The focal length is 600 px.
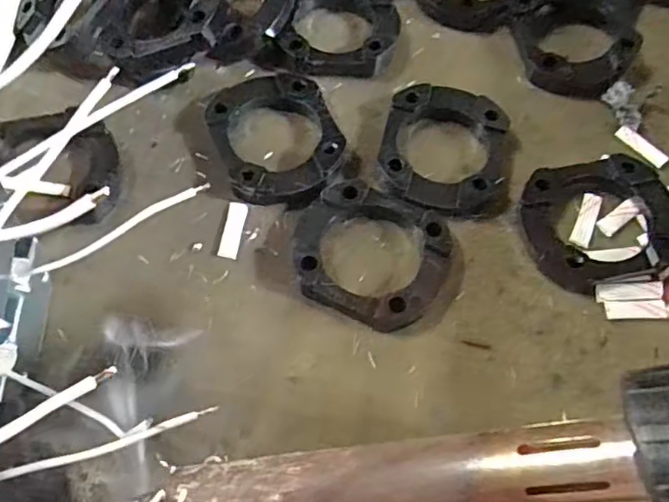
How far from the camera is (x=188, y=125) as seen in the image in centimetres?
25.1

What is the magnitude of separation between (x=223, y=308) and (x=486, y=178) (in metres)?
0.112

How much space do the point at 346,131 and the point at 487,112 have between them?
0.194 ft

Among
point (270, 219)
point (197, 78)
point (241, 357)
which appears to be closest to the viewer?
point (241, 357)

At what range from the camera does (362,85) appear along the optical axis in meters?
0.264

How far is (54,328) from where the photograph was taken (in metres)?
0.210

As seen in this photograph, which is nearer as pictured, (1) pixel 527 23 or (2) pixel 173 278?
(2) pixel 173 278

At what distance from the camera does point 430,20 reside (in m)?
0.284

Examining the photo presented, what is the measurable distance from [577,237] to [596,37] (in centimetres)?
10.9

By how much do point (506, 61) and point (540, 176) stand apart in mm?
69

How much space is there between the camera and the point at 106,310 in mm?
214

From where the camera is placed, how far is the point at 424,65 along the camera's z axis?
0.884 ft

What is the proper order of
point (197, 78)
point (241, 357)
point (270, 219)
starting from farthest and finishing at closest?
1. point (197, 78)
2. point (270, 219)
3. point (241, 357)

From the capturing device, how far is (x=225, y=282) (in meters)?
0.222

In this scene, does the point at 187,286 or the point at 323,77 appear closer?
the point at 187,286

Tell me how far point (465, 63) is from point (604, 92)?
0.201 feet

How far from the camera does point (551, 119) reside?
260 mm

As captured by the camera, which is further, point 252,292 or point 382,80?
point 382,80

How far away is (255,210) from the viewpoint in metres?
0.233

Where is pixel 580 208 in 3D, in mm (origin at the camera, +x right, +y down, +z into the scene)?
(98, -17, 238)

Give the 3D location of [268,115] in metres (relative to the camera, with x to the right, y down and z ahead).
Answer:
(-0.028, -0.058, 0.253)

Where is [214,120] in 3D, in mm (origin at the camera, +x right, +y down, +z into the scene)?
(-48, -53, 240)

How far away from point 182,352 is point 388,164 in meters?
0.105
